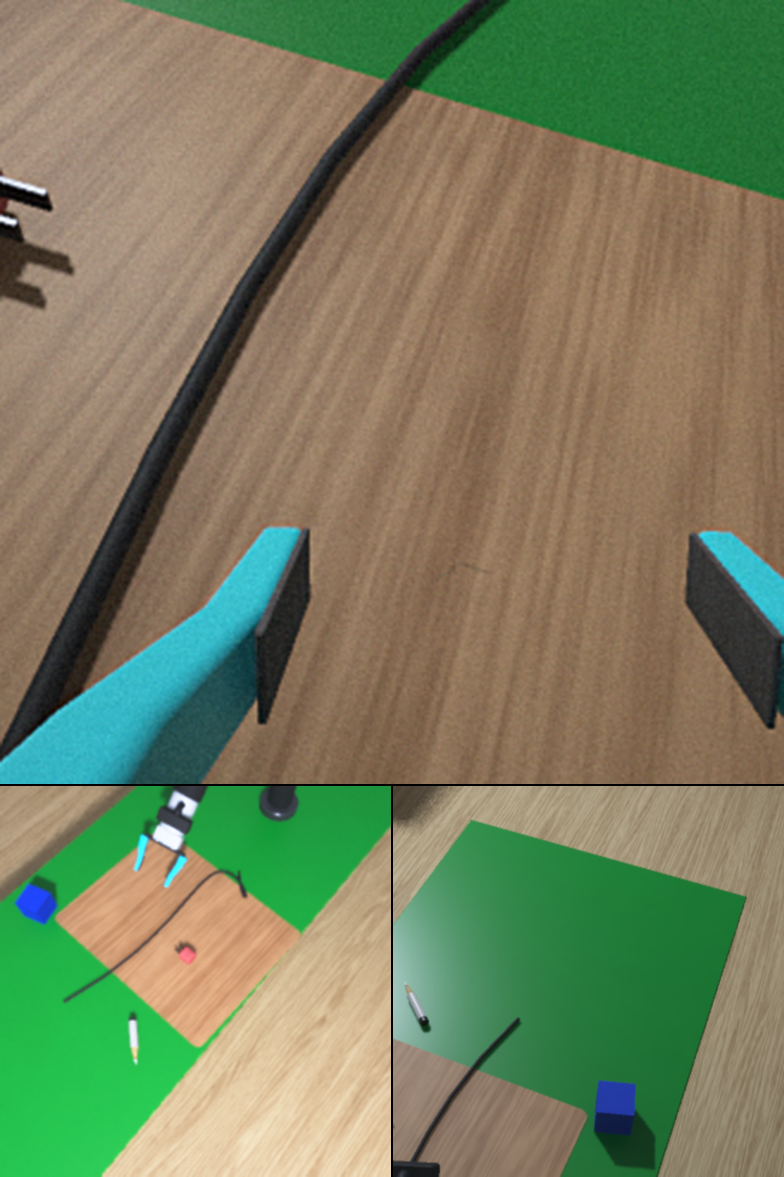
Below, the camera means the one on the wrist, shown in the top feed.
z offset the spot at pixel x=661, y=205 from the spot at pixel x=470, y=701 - 9.6 cm
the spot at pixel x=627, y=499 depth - 18.1 cm
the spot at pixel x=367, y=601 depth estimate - 16.1 cm
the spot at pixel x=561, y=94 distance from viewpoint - 28.1 cm
